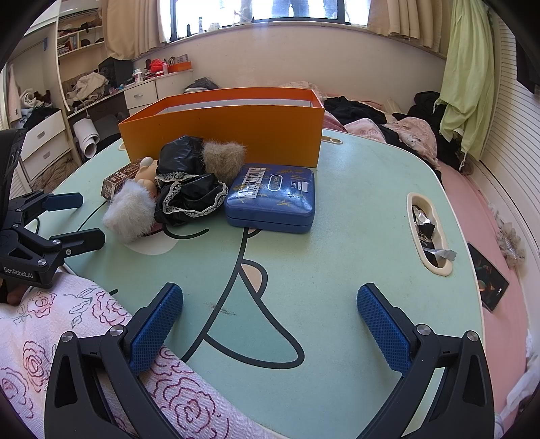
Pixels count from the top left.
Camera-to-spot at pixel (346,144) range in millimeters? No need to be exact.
267

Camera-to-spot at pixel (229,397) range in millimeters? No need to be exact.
74

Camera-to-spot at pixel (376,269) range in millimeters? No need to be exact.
126

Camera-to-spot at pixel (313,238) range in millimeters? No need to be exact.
146

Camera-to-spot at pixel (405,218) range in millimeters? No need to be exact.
161

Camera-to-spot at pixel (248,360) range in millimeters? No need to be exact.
89

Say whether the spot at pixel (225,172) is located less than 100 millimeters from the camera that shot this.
no

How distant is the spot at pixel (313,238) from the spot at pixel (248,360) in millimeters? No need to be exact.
92

